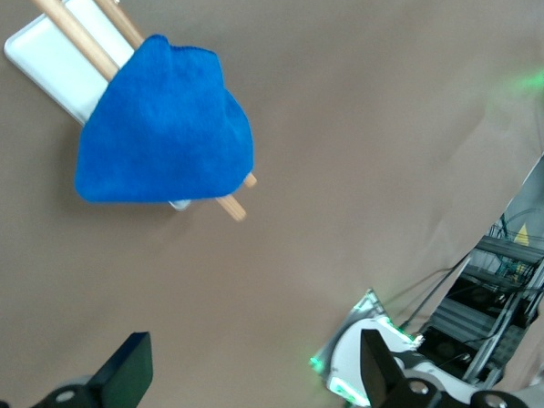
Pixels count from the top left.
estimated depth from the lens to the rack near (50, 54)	35.0 cm
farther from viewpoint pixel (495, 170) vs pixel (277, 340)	Pixel (495, 170)
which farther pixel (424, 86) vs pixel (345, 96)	Pixel (424, 86)
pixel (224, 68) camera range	45.4 cm
